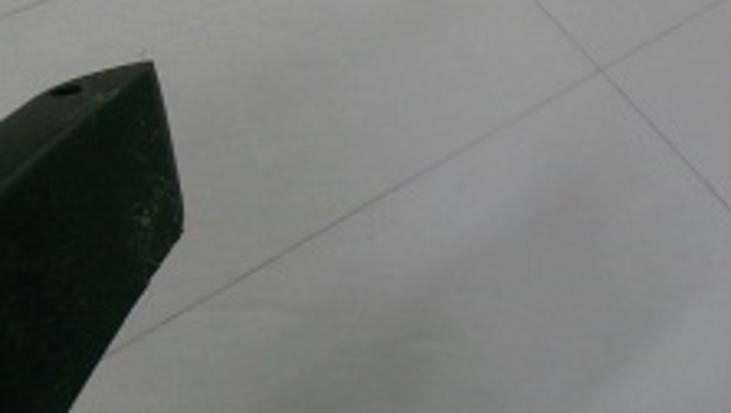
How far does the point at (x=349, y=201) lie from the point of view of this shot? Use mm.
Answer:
That's 167 millimeters.
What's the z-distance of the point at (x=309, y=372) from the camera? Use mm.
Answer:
About 151 millimeters.
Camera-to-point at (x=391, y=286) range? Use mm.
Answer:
Estimated at 158 millimeters.
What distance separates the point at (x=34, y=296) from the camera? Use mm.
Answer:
Approximately 70 millimeters.
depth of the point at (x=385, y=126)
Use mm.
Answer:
The camera is 176 millimeters from the point at (x=385, y=126).
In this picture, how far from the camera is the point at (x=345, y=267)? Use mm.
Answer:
It's about 160 millimeters away.
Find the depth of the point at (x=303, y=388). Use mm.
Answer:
The depth is 149 millimeters.
